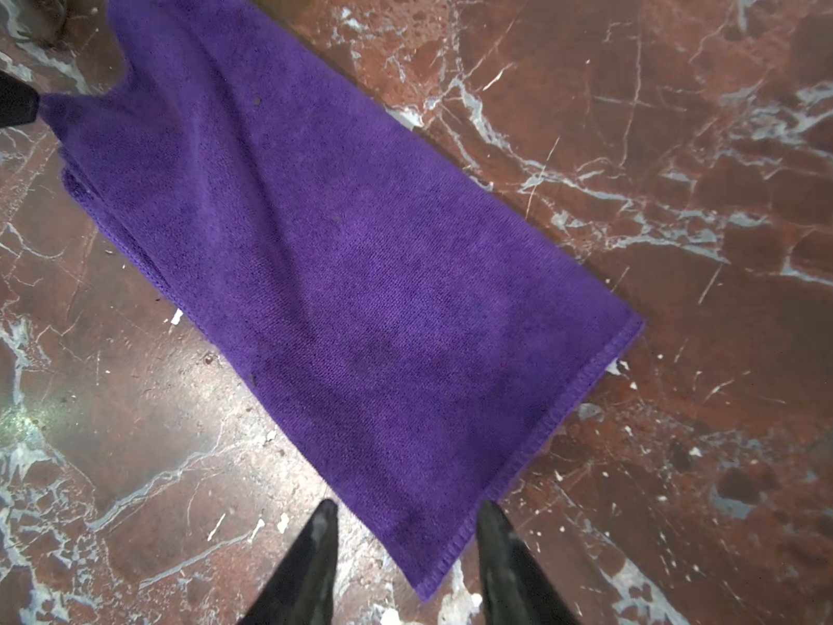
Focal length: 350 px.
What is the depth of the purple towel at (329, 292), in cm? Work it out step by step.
Physical size ≈ 29.6 cm
Opposite edges: (87, 96), (531, 456)
Size in pixels = √((531 − 87)² + (456 − 96)²) = 572 px
Depth = focal length × physical size / size in pixels = 350 × 29.6 / 572 = 18.1 cm
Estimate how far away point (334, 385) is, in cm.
16.9
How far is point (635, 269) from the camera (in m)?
0.17
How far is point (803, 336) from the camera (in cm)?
16.1
